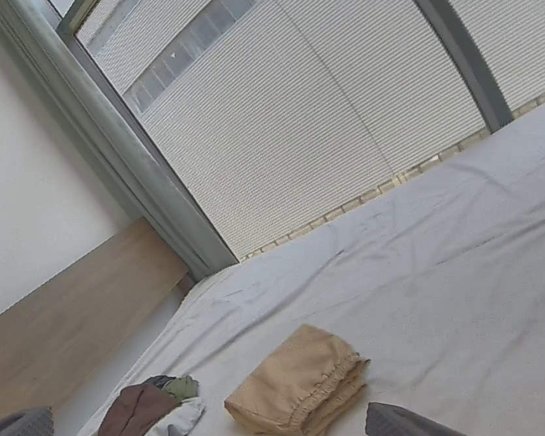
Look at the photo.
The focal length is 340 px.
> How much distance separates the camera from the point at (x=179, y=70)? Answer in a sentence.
Looking through the camera, the point at (x=179, y=70) is about 1.569 m away.
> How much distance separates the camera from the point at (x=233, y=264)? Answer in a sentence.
Looking through the camera, the point at (x=233, y=264) is about 1.750 m away.
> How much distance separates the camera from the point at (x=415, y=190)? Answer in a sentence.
Looking through the camera, the point at (x=415, y=190) is about 1.169 m away.
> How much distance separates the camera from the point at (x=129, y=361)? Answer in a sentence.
Looking through the camera, the point at (x=129, y=361) is about 1.258 m away.
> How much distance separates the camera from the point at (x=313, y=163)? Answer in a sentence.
Looking through the camera, the point at (x=313, y=163) is about 1.558 m away.
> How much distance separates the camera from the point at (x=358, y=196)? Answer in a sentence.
Looking through the camera, the point at (x=358, y=196) is about 1.556 m away.
